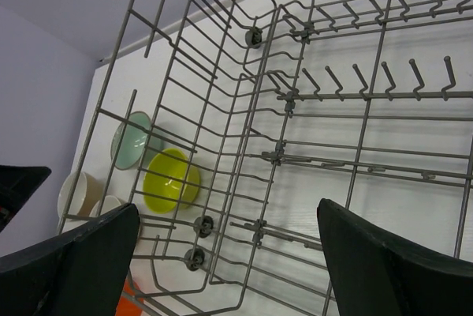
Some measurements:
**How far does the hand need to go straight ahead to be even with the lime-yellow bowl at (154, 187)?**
roughly 254 mm

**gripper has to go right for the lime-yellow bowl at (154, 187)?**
nope

